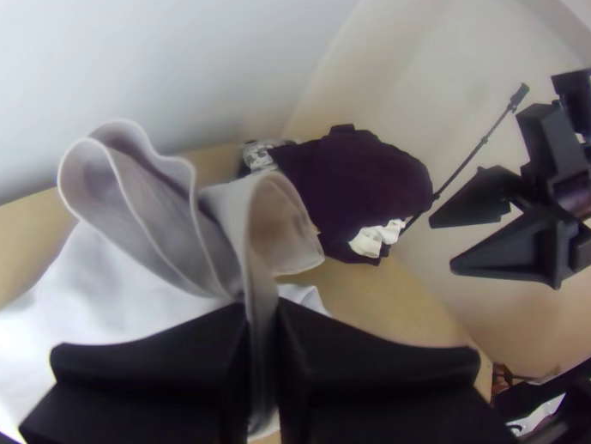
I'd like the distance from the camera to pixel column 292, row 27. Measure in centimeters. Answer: 58.4 cm.
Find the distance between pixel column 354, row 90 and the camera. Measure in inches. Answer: 45.1 in.
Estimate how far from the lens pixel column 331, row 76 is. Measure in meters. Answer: 0.918 m.
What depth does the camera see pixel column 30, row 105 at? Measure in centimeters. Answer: 24.6 cm.
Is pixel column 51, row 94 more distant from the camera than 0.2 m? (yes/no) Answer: Yes.
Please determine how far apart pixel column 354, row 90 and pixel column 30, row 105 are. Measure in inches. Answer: 45.2 in.
